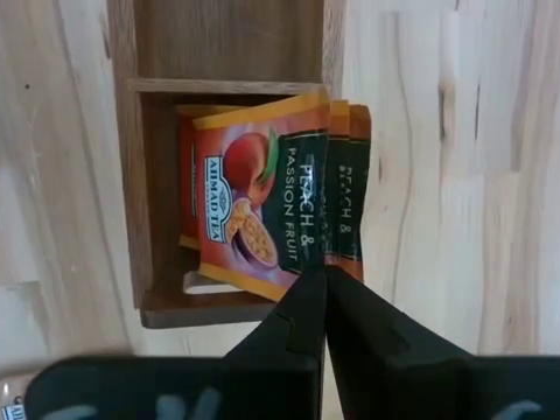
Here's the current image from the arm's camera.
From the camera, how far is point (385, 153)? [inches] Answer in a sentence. Its depth is about 7.8 inches.
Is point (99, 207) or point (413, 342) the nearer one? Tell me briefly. Looks like point (413, 342).
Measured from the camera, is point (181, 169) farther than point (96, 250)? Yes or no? No
